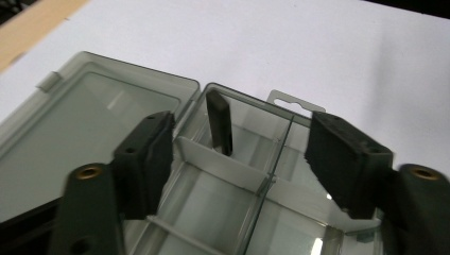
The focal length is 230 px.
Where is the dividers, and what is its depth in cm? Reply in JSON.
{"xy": [228, 172], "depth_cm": 15.4}
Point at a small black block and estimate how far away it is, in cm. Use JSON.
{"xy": [220, 122], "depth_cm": 14.8}
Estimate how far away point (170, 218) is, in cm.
15.9
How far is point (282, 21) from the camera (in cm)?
26.8
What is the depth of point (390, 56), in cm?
24.6
